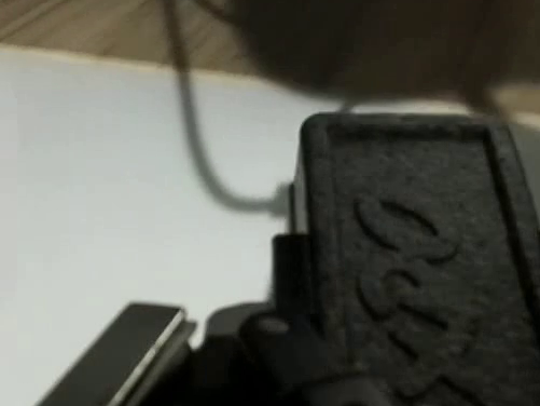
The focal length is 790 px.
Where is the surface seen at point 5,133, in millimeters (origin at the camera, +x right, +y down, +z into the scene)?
(-158, -42, 478)

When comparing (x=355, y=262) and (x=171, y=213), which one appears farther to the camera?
(x=171, y=213)

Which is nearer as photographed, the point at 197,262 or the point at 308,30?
the point at 197,262

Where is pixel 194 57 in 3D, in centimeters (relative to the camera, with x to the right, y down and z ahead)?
(-5.5, -10.7, 58.2)

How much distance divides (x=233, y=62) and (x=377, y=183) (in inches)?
16.50

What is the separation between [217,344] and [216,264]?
0.25 meters

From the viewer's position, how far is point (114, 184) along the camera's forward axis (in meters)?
0.43

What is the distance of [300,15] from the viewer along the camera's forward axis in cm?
66.0

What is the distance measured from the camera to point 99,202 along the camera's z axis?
0.42 meters

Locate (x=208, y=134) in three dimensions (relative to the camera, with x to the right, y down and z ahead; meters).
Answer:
(-0.037, -0.042, 0.482)

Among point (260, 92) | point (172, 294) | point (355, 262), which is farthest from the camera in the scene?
point (260, 92)

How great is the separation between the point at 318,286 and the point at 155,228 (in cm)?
25.5

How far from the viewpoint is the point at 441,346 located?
145 millimetres

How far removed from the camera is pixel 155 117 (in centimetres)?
50.1

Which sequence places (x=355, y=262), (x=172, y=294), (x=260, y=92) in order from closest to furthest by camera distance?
(x=355, y=262)
(x=172, y=294)
(x=260, y=92)

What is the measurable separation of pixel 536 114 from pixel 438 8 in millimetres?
200

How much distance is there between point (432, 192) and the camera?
0.17 m

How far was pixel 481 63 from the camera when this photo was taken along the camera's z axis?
1.903ft

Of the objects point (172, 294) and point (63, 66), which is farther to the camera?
point (63, 66)

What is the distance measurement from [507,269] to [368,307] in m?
0.03

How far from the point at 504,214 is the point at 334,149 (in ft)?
0.13

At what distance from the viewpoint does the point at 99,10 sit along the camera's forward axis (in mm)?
665

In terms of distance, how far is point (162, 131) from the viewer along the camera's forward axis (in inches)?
19.05
